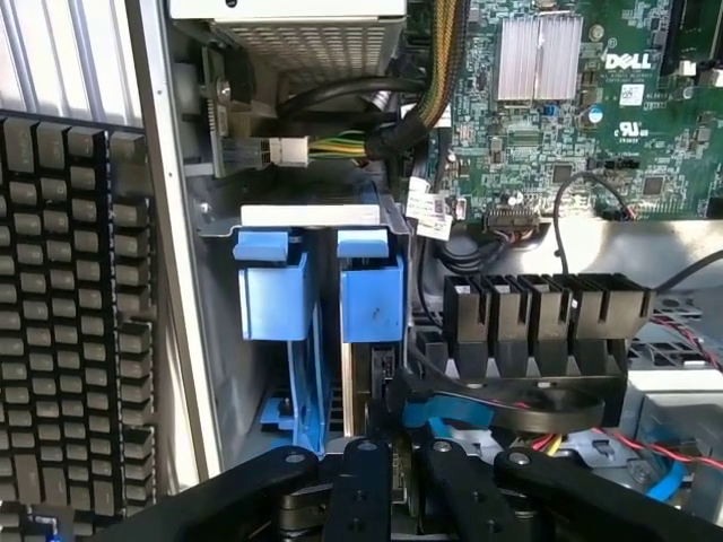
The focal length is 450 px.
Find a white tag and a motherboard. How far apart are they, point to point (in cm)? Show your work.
White tag: at (435, 228), depth ≈ 22.7 cm
Motherboard: at (603, 87), depth ≈ 25.8 cm
Offset in the image plane ≈ 13.6 cm
Depth offset = 25.8 - 22.7 = 3.1 cm
Distance = sqrt(offset in the image plane^2 + depth offset^2) = sqrt(13.6^2 + 3.1^2) = 13.9 cm
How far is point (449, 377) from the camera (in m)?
0.223
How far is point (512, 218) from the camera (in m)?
0.278
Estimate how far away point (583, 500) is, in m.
0.083
